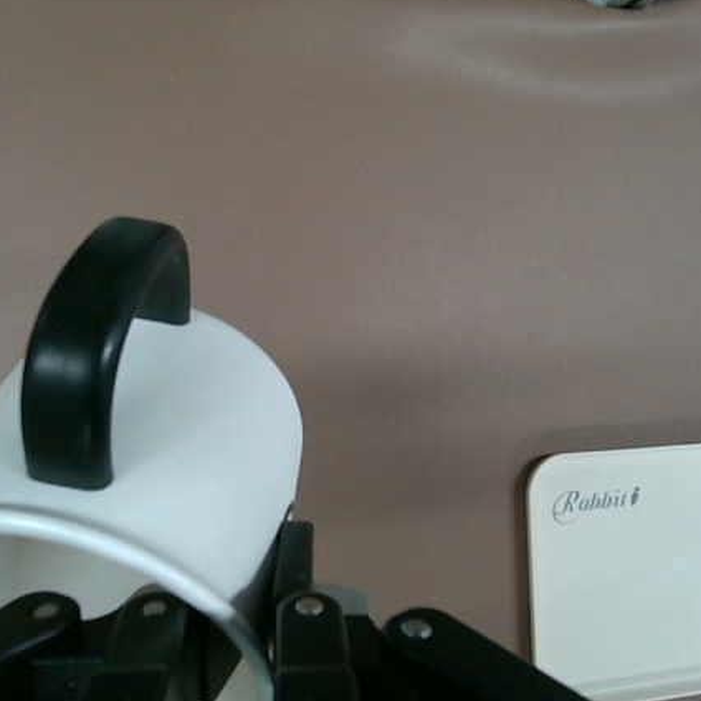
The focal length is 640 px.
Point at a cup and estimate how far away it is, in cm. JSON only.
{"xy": [128, 463], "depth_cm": 13.2}
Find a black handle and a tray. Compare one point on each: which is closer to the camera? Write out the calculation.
Black handle: pixel (128, 273), depth ≈ 12.4 cm
Tray: pixel (678, 556), depth ≈ 57.4 cm
Comparison: 12.4 < 57.4
Answer: black handle
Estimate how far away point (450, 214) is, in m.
0.545
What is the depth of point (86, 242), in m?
0.128
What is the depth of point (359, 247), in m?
0.527
